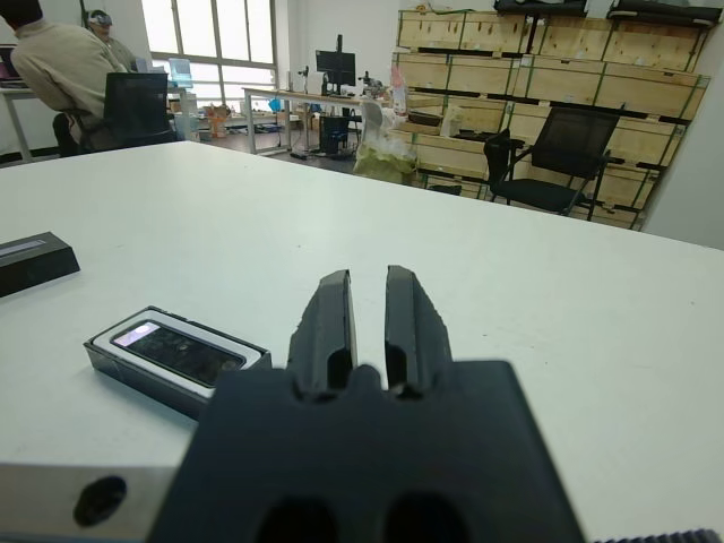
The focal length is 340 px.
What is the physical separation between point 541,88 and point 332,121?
7.519 feet

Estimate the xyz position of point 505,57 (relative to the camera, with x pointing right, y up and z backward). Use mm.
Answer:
(961, 1710, -2445)

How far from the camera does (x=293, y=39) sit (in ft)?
13.879

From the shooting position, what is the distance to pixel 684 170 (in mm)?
1945

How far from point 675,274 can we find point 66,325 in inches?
25.48

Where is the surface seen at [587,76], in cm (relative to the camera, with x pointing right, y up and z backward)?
(141.2, 141.5, -218.9)

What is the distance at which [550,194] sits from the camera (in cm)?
202.6

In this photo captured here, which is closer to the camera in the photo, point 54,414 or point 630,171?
point 54,414

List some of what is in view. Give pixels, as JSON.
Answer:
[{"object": "desk", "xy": [17, 94]}]

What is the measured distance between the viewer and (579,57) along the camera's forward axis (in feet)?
7.368

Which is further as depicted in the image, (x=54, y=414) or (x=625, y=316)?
(x=625, y=316)

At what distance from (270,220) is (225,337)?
0.289m

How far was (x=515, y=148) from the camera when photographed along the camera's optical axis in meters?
2.142

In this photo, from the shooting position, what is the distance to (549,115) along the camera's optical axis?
2137 mm

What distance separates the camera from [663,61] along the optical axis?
6.611ft

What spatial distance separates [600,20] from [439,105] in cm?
114.9

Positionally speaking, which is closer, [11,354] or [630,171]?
[11,354]

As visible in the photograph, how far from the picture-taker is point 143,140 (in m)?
2.046
